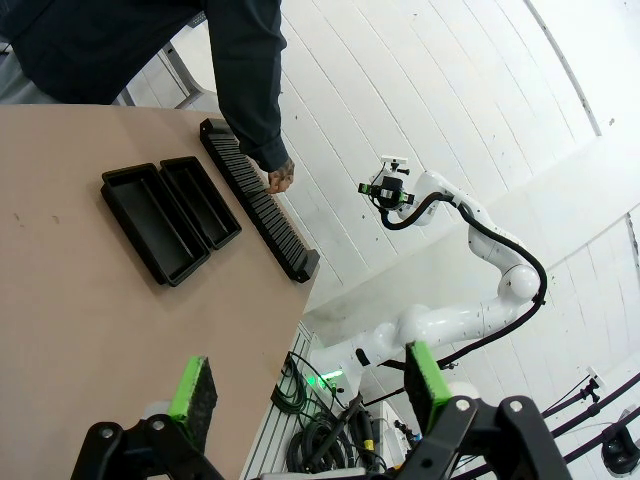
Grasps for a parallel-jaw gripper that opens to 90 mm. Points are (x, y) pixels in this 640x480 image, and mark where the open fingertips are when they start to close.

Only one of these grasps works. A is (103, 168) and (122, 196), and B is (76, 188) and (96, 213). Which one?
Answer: A

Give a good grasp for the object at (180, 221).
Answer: [[104, 170], [122, 193]]

